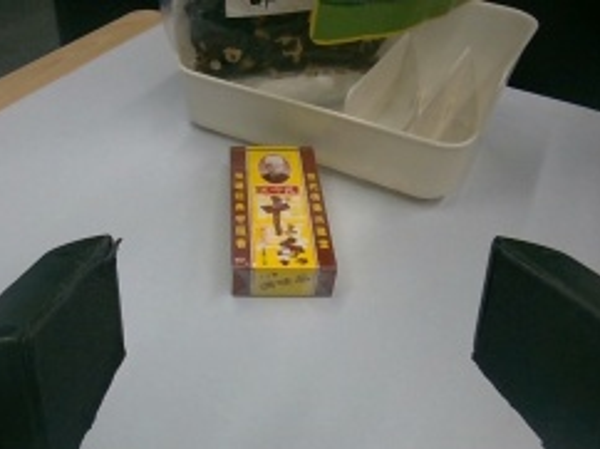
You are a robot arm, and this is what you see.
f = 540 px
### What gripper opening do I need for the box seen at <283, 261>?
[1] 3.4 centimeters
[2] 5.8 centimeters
[2]

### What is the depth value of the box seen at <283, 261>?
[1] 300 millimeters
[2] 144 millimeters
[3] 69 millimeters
[1]

